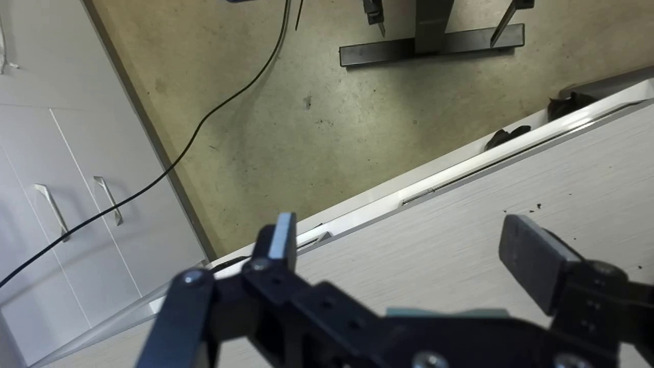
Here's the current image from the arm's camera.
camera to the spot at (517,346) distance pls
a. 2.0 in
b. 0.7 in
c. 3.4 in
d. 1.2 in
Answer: c
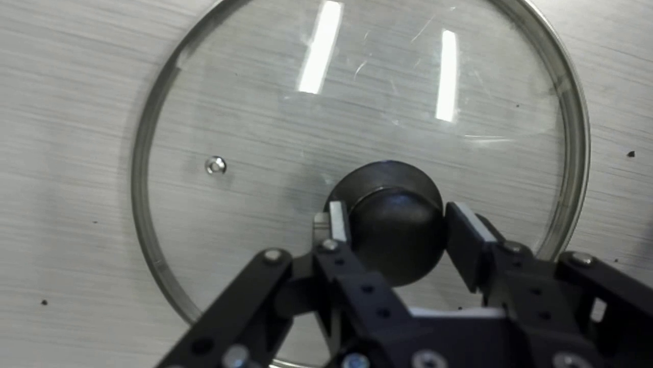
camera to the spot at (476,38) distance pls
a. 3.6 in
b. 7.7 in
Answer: b
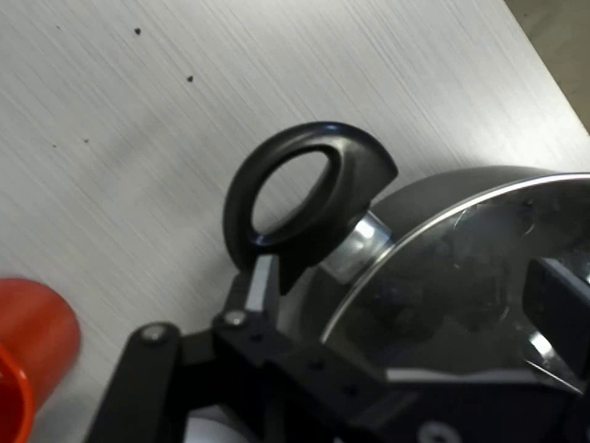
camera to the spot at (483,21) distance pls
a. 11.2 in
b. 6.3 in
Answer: a
